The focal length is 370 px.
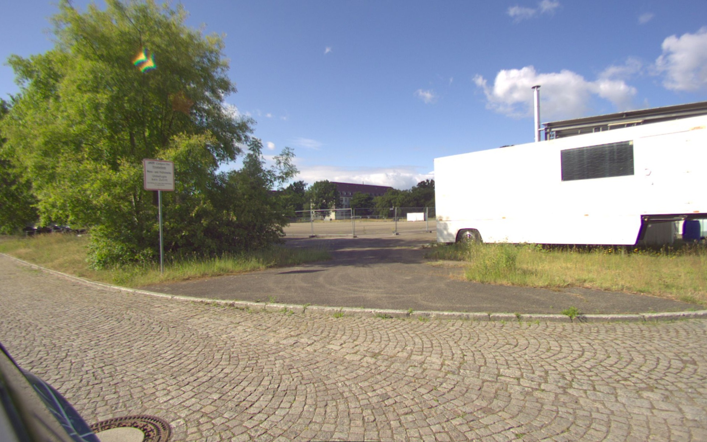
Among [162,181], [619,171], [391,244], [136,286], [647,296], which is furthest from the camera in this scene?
[391,244]

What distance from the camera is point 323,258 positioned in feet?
42.5

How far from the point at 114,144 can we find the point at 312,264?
23.0 feet

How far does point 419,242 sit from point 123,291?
611 inches

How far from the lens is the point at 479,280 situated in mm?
7837

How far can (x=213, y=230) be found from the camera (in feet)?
39.7

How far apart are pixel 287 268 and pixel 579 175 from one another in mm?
10525

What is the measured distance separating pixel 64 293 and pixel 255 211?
17.6 feet

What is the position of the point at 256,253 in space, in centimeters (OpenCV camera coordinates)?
(-301, 108, 1210)

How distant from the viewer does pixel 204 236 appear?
12204 mm

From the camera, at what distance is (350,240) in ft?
79.3

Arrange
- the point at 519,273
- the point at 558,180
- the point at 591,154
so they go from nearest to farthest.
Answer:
the point at 519,273
the point at 558,180
the point at 591,154

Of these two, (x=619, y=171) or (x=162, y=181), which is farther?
(x=619, y=171)

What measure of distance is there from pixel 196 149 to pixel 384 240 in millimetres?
15082

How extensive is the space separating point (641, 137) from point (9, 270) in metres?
21.6

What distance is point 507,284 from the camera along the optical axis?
7.53 metres

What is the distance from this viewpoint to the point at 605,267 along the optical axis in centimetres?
875

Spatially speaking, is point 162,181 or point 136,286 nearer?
point 136,286

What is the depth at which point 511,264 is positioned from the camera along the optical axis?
7.98 meters

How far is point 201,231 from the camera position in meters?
10.9

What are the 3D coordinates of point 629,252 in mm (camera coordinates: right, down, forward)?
(7785, 892, 10152)

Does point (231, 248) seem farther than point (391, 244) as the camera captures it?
No

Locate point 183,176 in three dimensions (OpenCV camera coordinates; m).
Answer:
(-5.24, -1.34, 11.73)
